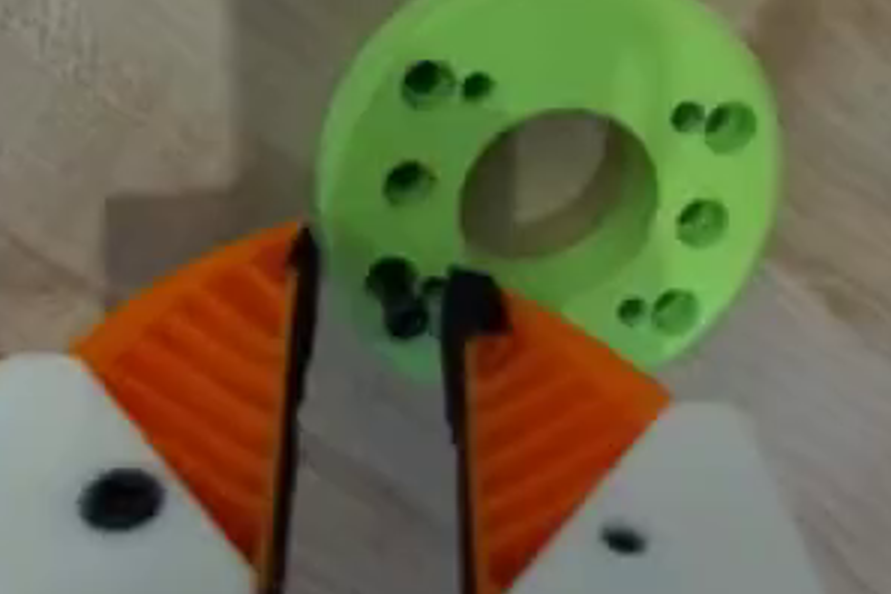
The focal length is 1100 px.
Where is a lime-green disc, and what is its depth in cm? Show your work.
Position in the image: (541, 34)
Opposite edges: (321, 168), (779, 156)
Span in pixels = √((779 − 321)² + (168 − 156)²) = 458 px
True span ≈ 8.5 cm
Distance from the camera = focal length × true span / span in pixels = 1100 × 8.5 / 458 = 20.4 cm
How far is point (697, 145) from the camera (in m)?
0.202
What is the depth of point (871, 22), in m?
0.218
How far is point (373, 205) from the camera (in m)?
0.202
